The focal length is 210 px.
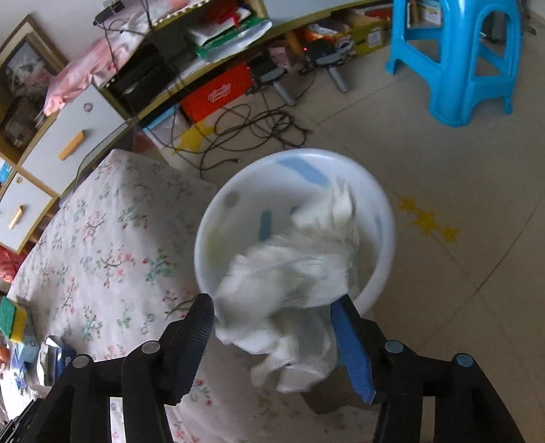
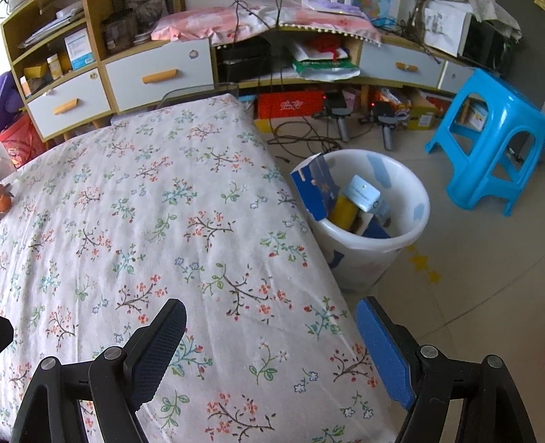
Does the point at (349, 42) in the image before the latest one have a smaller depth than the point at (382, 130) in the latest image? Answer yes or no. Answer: Yes.
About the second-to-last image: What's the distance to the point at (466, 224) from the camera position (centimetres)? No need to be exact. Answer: Around 39 cm.
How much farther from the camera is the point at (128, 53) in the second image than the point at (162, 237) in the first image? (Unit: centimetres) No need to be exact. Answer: 29 cm.
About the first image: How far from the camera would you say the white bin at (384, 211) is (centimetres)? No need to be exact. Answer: Around 17 cm.
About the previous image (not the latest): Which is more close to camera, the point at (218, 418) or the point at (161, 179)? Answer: The point at (218, 418).
